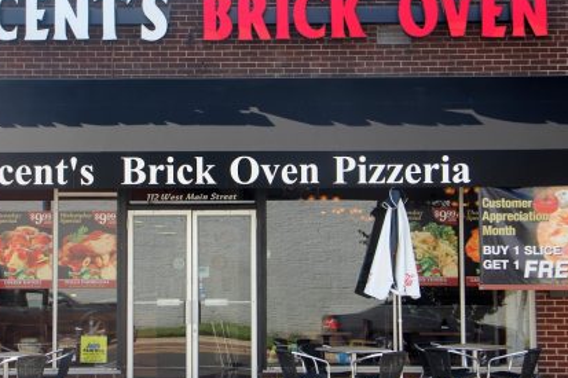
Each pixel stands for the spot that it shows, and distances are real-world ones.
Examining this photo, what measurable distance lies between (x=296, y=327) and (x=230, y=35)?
370 cm

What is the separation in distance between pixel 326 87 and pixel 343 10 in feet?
3.26

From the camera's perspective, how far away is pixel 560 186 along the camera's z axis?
12.0 meters

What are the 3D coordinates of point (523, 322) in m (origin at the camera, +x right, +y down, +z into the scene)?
(2.92, 1.63, 12.76)

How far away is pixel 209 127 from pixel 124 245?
6.35 feet

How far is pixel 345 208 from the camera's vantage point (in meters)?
12.8

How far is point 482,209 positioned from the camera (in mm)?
12210

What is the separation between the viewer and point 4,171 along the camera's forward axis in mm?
11548

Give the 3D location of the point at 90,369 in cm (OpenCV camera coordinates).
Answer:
(-236, 220, 1253)

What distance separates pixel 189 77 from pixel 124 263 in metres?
2.42

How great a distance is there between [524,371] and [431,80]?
3.60 meters

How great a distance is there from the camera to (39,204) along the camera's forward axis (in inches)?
497

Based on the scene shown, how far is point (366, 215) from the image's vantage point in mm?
12771

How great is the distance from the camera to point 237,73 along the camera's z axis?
12.7 meters

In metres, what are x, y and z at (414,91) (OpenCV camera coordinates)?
(1.57, -1.17, 12.44)

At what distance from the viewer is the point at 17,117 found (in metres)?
11.9

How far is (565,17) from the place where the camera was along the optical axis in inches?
503

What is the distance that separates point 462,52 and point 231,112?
2984 millimetres
